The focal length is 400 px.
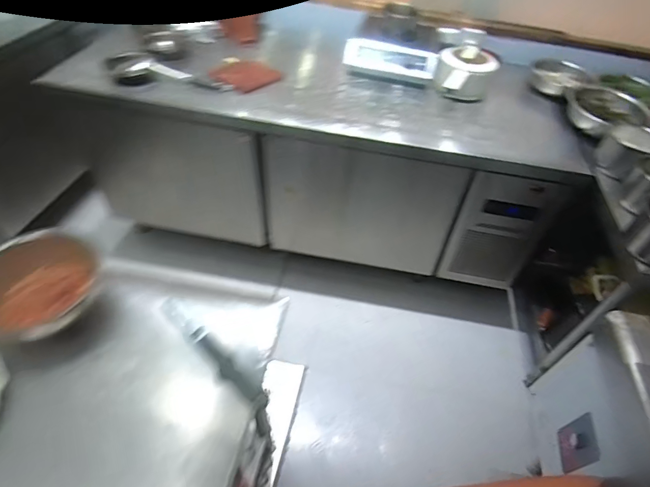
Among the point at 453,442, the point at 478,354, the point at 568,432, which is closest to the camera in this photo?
the point at 568,432

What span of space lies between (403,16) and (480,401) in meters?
1.51

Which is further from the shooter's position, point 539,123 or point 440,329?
point 440,329

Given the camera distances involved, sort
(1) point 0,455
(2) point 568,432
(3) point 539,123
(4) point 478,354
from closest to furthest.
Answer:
(1) point 0,455 < (2) point 568,432 < (3) point 539,123 < (4) point 478,354

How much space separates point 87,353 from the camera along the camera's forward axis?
0.72m

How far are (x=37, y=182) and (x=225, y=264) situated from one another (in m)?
0.81

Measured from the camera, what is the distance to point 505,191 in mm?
1395

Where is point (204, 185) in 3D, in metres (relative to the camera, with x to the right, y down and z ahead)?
(-0.478, -0.234, 1.632)

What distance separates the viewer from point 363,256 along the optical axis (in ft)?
6.23

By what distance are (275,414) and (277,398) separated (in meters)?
0.05

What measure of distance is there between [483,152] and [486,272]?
522mm

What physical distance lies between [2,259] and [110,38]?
1.22 meters

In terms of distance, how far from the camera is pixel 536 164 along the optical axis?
129.8 centimetres

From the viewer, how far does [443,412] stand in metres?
1.45

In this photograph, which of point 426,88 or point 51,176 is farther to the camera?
point 51,176

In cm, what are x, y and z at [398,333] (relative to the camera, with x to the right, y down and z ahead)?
(31.1, 37.6, 164.2)

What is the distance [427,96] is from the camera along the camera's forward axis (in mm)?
1470

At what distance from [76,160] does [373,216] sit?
128.7cm

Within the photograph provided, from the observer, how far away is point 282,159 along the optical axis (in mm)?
1825

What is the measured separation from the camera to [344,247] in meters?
1.93

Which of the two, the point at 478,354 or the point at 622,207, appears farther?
the point at 478,354

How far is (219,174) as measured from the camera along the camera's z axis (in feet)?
5.17

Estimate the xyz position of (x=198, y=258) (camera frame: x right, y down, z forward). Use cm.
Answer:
(-61.0, 7.3, 197.7)
